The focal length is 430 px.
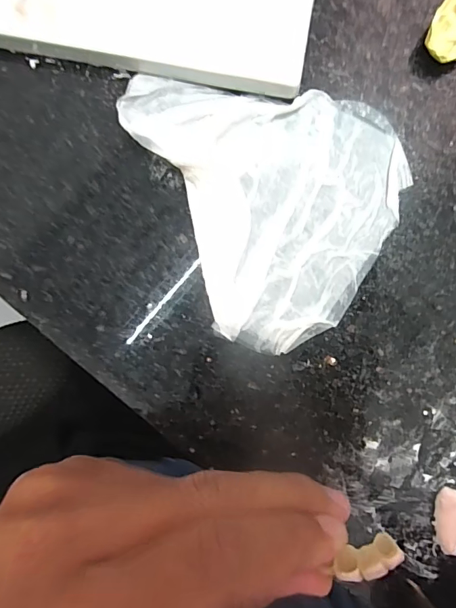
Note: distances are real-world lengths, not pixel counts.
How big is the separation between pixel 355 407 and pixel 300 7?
0.445 feet

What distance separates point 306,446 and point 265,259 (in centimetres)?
6.9

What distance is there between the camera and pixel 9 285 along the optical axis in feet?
0.523

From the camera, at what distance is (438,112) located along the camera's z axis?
142 mm

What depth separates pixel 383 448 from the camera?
15.1cm

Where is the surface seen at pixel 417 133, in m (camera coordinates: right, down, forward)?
(0.067, -0.060, 0.143)

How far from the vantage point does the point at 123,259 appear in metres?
0.154

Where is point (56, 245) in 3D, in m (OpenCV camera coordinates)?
(-0.058, -0.020, 0.156)

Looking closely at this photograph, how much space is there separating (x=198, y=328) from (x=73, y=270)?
0.047 meters

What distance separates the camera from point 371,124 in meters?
0.144

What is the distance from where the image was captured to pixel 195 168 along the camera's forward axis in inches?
5.82

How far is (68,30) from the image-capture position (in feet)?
0.473

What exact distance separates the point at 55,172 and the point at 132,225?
31mm

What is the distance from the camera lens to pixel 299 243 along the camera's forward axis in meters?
0.149

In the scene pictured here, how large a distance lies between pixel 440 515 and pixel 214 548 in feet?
0.304

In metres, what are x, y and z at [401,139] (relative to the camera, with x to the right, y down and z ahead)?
(0.061, -0.058, 0.144)

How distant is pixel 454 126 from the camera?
142mm

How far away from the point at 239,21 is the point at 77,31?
0.053 m
